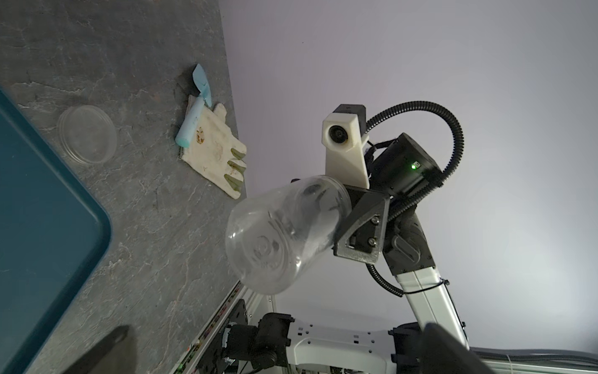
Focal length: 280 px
Operator: Quick one: depth of the glove @ column 213, row 146? Reply in plain English.
Robot: The depth is 23.0 in.
Operator: please estimate depth for the spot at column 499, row 103
Reply in plain English.
Robot: It's about 27.2 in away.
Operator: In this picture, how far from the camera is the spot at column 96, row 302? Reply in plain English.
Robot: Around 12.0 in.
Operator: Could you check which is nearer to the camera, the spot at column 386, row 367 or the spot at column 366, row 220? Reply in plain English.
Robot: The spot at column 366, row 220 is closer to the camera.
Operator: In this photo, does the spot at column 484, row 64 lie less than 15 in from the point the shot was taken from? Answer yes or no.
Robot: no
Operator: The spot at column 31, row 53 closer than 7 in to the lens? Answer yes or no.
Robot: no
